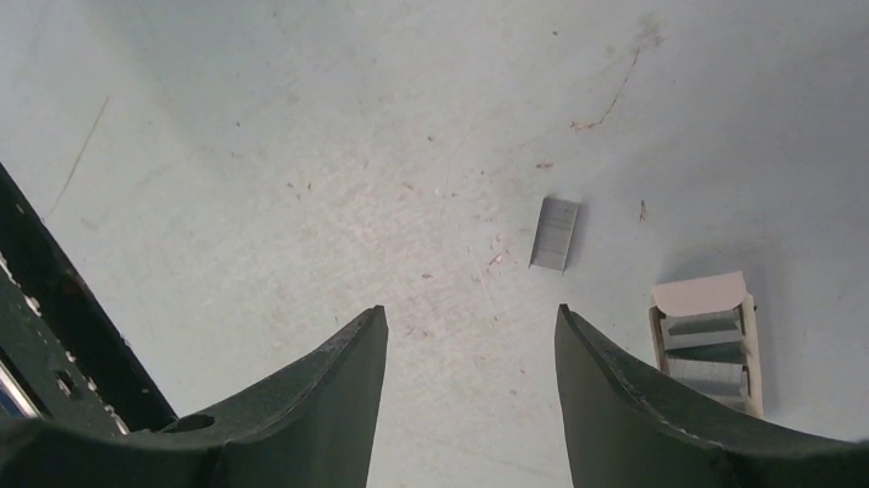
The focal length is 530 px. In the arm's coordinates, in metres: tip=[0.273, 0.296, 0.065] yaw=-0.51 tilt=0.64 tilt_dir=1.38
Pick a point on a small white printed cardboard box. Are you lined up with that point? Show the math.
Small white printed cardboard box: pixel (701, 310)
Where the gripper would land if lowered vertically: (502, 265)
Error right in the picture ≈ 0.069 m
Error up in the picture ≈ -0.004 m
Picture right, in the arm's axes = (cos(yaw), sin(yaw)) = (cos(-0.51), sin(-0.51)) = (0.873, -0.488)
Picture up, in the arm's axes = (-sin(yaw), cos(yaw)) = (0.488, 0.873)
Move = error right * picture right + error up * picture up = 0.069 * (0.873, -0.488) + (-0.004) * (0.488, 0.873) = (0.058, -0.037) m
Target = tip + move = (0.273, 0.296) + (0.058, -0.037) = (0.331, 0.259) m
Distance to move = sqrt(0.058^2 + (-0.037)^2) = 0.069 m
Lined up (within 0.02 m)? 0.069 >= 0.02, so no
